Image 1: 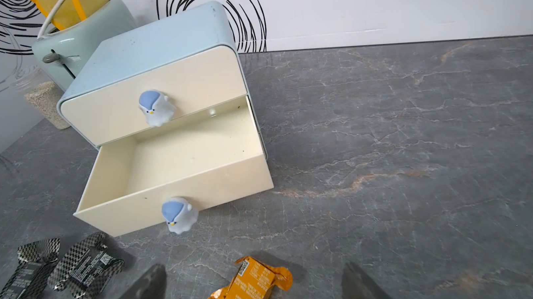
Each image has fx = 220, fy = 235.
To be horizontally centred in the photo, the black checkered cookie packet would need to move right.
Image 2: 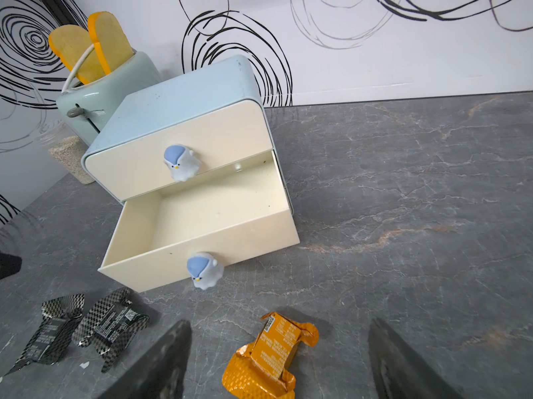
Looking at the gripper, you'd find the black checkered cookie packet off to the left in this shot.
